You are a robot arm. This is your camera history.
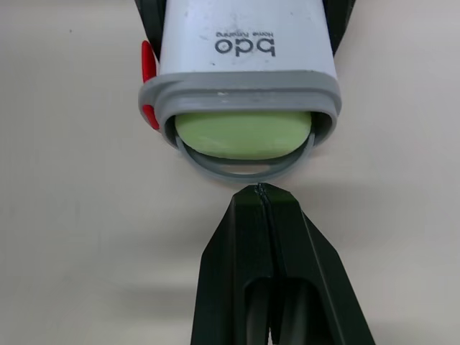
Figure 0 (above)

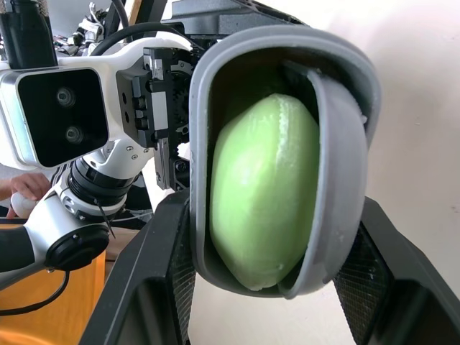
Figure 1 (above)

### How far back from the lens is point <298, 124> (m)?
0.054 meters

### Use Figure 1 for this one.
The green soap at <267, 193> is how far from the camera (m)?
0.054 meters

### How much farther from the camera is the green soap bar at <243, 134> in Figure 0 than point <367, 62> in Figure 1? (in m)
0.037 meters

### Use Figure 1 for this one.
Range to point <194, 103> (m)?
0.061 meters

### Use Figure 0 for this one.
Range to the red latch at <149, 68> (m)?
0.110 meters

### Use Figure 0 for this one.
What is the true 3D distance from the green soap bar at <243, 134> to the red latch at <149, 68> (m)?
0.048 meters

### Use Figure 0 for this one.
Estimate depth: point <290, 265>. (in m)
0.059 meters

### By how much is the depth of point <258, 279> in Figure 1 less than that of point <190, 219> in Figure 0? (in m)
0.048 meters

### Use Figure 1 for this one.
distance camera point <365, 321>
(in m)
0.063 meters

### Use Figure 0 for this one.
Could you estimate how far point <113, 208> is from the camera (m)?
0.111 meters

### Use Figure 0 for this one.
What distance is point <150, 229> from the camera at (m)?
0.108 meters

